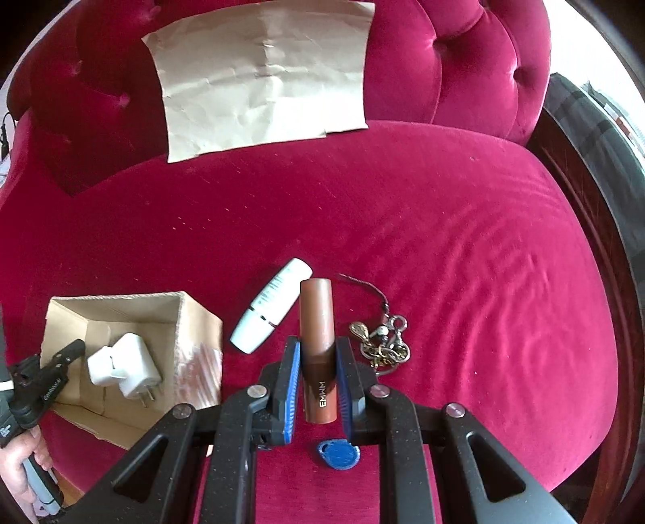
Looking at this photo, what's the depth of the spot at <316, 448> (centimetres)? Roughly 16.5 centimetres from the viewpoint.
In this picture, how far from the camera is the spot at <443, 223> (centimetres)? Roughly 23.9 centimetres from the viewpoint.
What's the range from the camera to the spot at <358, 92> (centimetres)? 29.5 centimetres, roughly.
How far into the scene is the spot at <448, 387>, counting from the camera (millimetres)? That's 179 millimetres.
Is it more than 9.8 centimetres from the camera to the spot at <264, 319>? yes
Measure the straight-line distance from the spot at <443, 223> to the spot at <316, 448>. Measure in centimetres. I'd say 24.9 centimetres.
